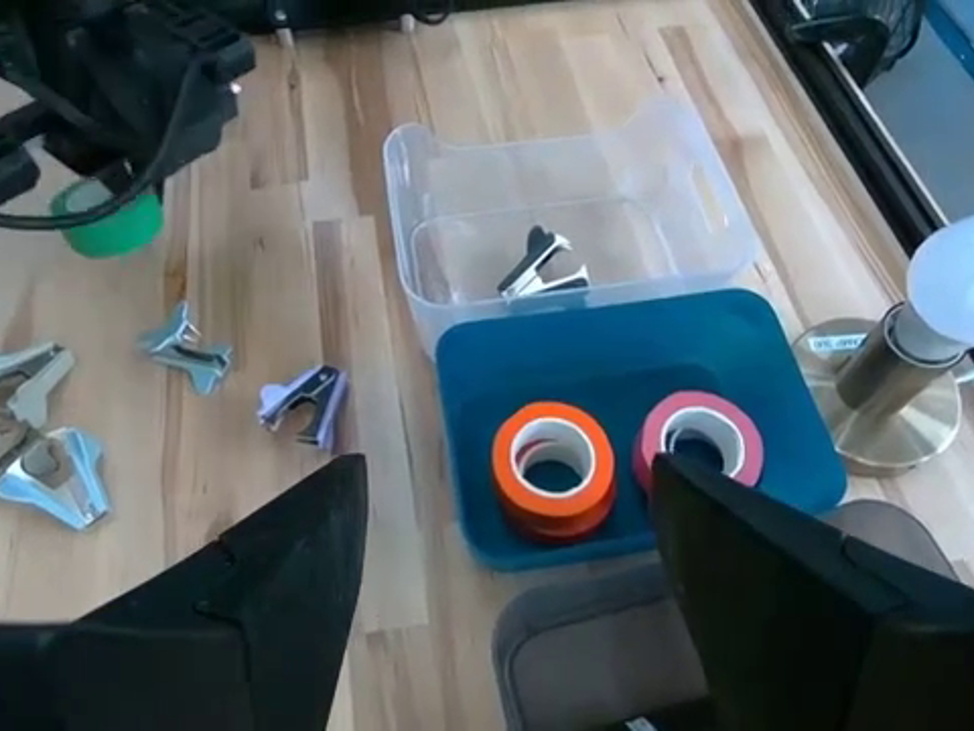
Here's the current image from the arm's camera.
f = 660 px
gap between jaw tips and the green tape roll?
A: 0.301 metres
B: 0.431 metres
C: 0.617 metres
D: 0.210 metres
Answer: B
